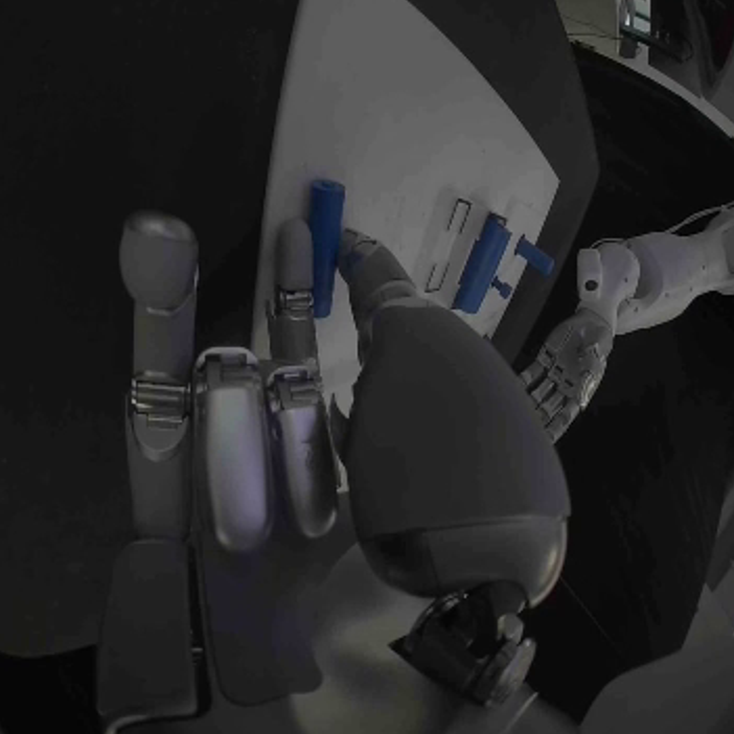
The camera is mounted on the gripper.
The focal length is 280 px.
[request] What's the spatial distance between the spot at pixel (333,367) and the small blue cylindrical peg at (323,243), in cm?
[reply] Best guess: 8.5 cm.
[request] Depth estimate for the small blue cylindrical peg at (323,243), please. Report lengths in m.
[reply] 0.110 m, roughly.
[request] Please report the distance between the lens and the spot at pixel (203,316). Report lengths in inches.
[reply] Depth: 4.2 in.
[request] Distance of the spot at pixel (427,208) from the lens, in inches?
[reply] Somewhere near 6.4 in.
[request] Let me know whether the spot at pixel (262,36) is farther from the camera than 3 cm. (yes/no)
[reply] Yes.
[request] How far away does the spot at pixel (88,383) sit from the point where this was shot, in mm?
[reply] That's 82 mm.
